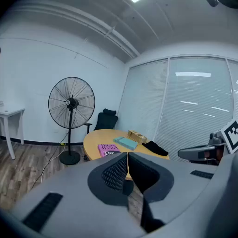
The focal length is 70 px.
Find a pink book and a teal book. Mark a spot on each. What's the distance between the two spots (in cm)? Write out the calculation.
Pink book: at (109, 149), depth ~ 51.5 cm
Teal book: at (126, 142), depth ~ 73.3 cm
Gap across the image ~ 12.7 cm
Depth gap = 73.3 - 51.5 = 21.8 cm
Total distance = sqrt(gap across the image**2 + depth gap**2) = sqrt(12.7**2 + 21.8**2) = 25.2 cm
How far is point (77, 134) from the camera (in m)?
1.47
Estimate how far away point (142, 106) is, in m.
1.35
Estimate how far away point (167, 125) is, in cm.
98.6
